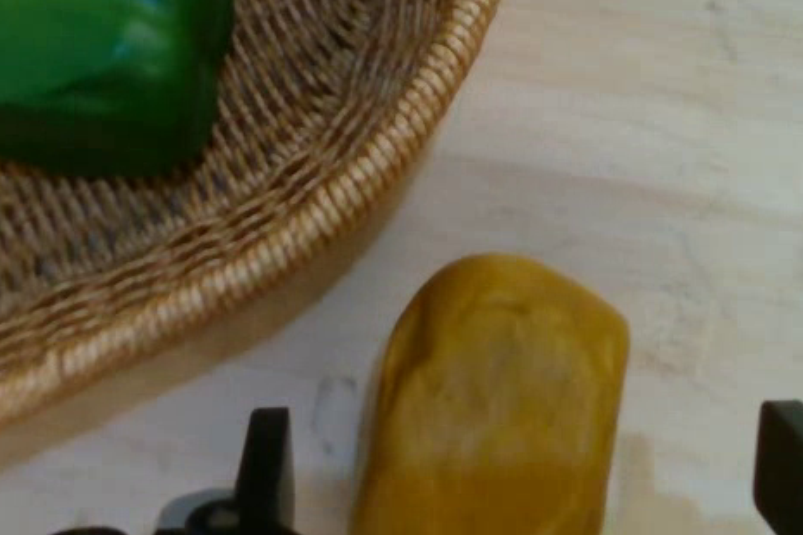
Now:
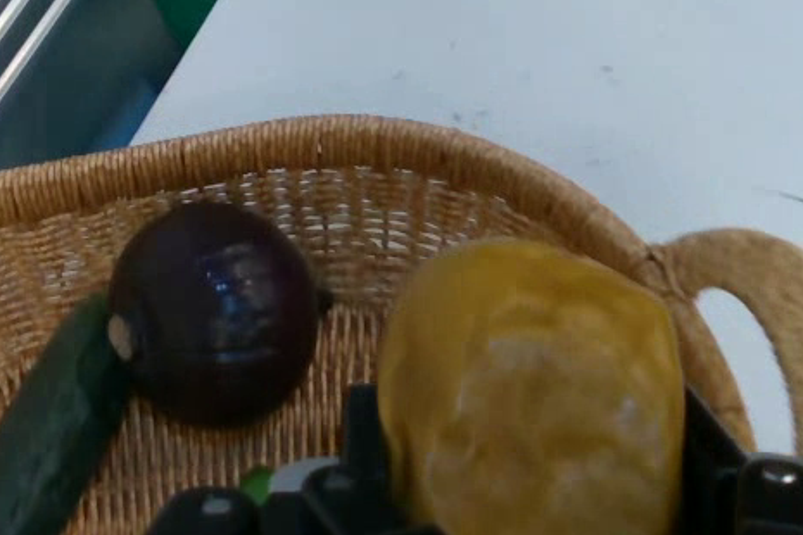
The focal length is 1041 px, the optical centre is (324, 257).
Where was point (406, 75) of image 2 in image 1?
out of view
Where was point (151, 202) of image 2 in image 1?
out of view
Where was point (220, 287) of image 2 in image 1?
out of view
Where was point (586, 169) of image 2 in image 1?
out of view
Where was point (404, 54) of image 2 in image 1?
out of view
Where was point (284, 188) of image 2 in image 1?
out of view
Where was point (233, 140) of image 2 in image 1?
out of view
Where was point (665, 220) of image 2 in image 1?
out of view
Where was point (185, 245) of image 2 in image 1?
out of view
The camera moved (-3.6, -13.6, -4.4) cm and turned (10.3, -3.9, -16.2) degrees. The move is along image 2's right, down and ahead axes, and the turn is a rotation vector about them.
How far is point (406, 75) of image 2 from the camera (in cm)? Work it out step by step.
Match in image 1: out of view, so can't triangulate
Depth by eye ~ 47.2 cm
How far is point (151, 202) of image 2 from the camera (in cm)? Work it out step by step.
Match in image 1: out of view, so can't triangulate
Depth by eye ~ 38.8 cm
